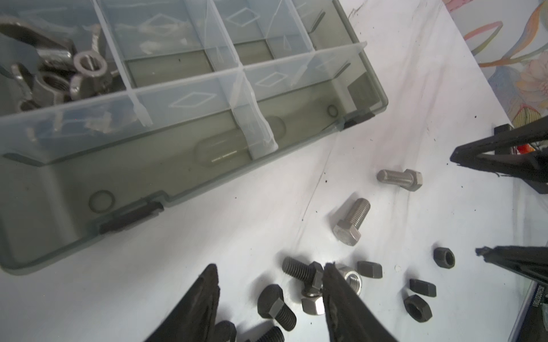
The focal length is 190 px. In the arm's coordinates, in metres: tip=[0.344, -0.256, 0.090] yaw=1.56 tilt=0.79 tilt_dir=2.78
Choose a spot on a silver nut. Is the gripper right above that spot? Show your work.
Silver nut: at (312, 303)
Going straight down, the gripper lands at: (238, 253)
Error right in the picture ~ 0.058 m
Error up in the picture ~ -0.036 m
Picture right, in the arm's axes = (cos(yaw), sin(yaw)) = (cos(1.56), sin(1.56)) = (0.011, 1.000)
Picture up, in the arm's axes = (-sin(yaw), cos(yaw)) = (-1.000, 0.011)
Move = error right * picture right + error up * picture up = 0.058 * (0.011, 1.000) + (-0.036) * (-1.000, 0.011) = (0.037, 0.058) m
Target = tip + move = (0.344, -0.256) + (0.037, 0.058) = (0.381, -0.198) m
Distance to move = sqrt(0.037**2 + 0.058**2) = 0.069 m
Lined up (within 0.02 m)? 0.069 >= 0.02, so no
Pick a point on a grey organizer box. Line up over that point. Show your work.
Grey organizer box: at (246, 77)
Going straight down, the gripper lands at: (238, 253)
Error right in the picture ~ -0.010 m (measured parallel to the ground, though from here the point appears right of the landing spot)
Error up in the picture ~ 0.120 m
Picture right, in the arm's axes = (cos(yaw), sin(yaw)) = (cos(1.56), sin(1.56)) = (0.011, 1.000)
Picture up, in the arm's axes = (-sin(yaw), cos(yaw)) = (-1.000, 0.011)
Move = error right * picture right + error up * picture up = -0.010 * (0.011, 1.000) + 0.120 * (-1.000, 0.011) = (-0.120, -0.009) m
Target = tip + move = (0.344, -0.256) + (-0.120, -0.009) = (0.224, -0.265) m
Distance to move = sqrt((-0.120)**2 + (-0.009)**2) = 0.120 m
Already lined up (within 0.02 m)? 0.120 >= 0.02, so no
